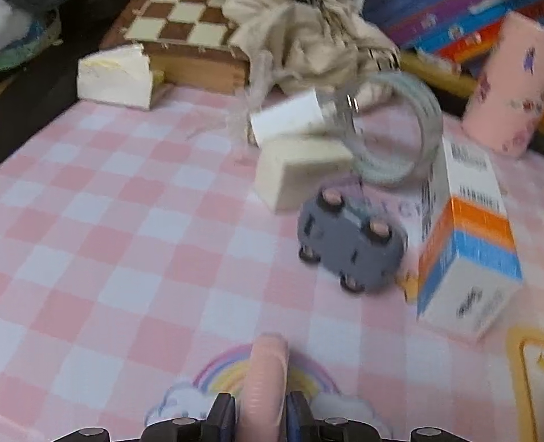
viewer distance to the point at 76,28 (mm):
395
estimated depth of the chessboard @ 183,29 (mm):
382
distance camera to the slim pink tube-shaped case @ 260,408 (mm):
127
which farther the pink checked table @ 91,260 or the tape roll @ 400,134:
tape roll
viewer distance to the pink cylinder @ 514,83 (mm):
395
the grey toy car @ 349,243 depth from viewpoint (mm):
219
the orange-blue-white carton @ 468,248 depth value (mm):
196
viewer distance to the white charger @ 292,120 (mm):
269
